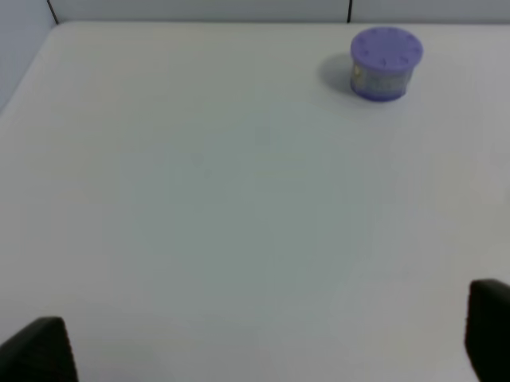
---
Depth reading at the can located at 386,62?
52.4 cm.

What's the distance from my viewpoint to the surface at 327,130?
52.6 cm.

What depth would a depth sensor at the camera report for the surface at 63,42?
65.1 cm.

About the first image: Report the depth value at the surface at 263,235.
43.6 cm.

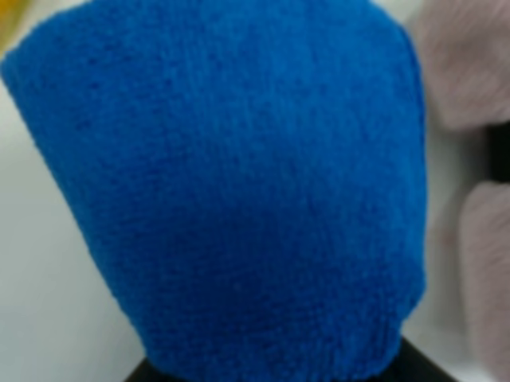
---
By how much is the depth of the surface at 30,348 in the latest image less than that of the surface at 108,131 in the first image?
34.2 cm.

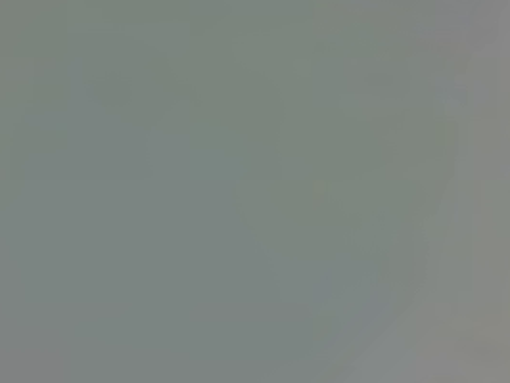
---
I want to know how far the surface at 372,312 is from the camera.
42.2 cm.

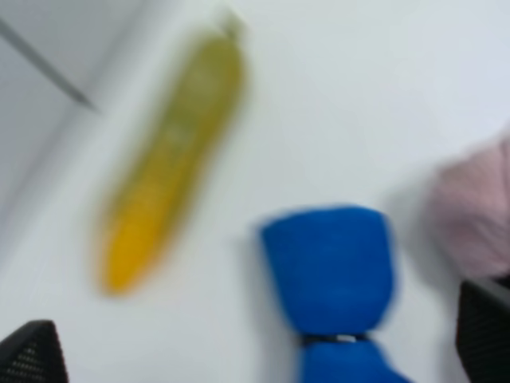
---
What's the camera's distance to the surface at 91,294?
31.5 cm.

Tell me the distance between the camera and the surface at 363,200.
29.7 cm.

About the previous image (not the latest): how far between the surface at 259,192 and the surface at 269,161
1.6 cm.

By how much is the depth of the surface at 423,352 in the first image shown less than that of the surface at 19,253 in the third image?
7.1 cm.

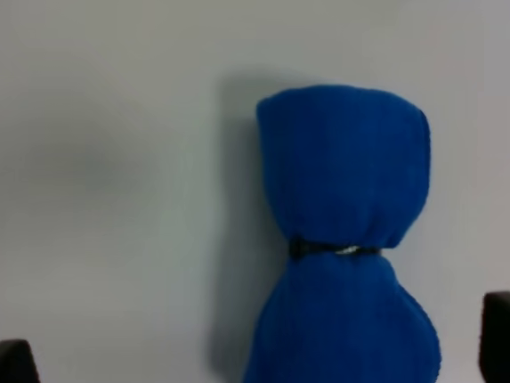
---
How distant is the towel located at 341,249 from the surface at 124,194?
10.6 cm.

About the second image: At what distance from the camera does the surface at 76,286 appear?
19.5 cm.

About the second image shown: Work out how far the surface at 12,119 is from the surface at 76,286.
7.2 cm.

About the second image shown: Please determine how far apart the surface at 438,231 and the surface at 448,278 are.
2.1 cm.

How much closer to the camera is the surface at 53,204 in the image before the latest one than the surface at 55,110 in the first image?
19.2 cm.

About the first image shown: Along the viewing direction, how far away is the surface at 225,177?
48.4 cm.

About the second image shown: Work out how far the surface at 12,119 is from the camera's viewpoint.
19.6 cm.

